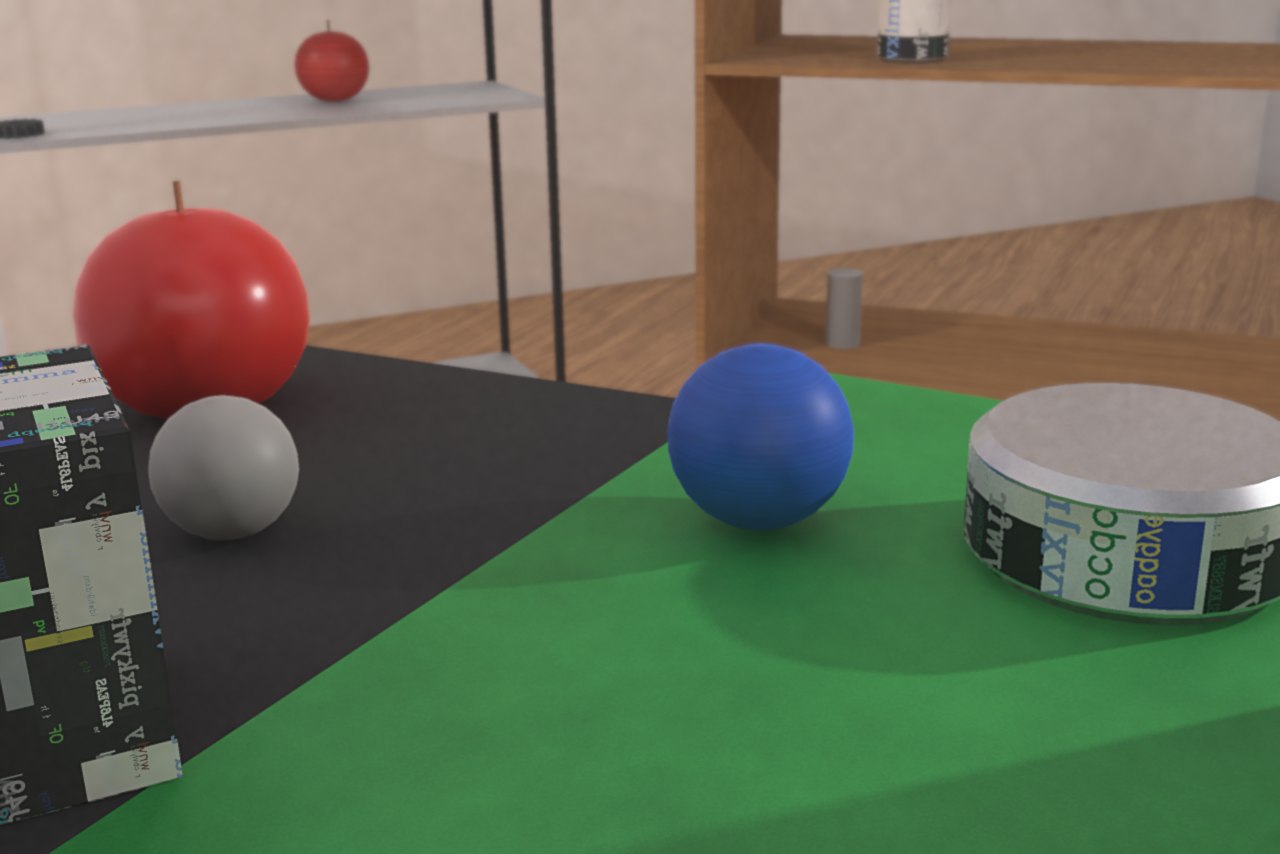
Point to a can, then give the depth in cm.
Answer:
[1128, 502], 33.5 cm

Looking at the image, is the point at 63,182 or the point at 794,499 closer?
the point at 794,499

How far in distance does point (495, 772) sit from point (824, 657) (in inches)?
3.34

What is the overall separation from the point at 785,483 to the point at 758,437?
0.01 meters

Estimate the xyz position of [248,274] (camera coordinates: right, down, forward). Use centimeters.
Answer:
(-12.5, -4.9, 46.2)

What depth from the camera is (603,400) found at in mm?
504

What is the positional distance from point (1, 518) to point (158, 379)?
20.3 centimetres

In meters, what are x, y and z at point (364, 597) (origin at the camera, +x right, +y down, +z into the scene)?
(-0.070, 0.043, 0.368)

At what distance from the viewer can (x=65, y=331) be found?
256.9cm

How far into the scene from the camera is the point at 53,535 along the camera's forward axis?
266 millimetres

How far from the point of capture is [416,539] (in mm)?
400

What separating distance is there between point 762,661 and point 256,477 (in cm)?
14.5

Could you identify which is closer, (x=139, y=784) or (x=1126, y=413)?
(x=139, y=784)

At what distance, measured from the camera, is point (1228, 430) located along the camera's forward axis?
370 mm

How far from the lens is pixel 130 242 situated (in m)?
0.46

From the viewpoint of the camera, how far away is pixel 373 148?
2.70 metres

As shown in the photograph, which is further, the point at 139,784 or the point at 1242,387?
the point at 1242,387

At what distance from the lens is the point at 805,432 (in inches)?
14.71
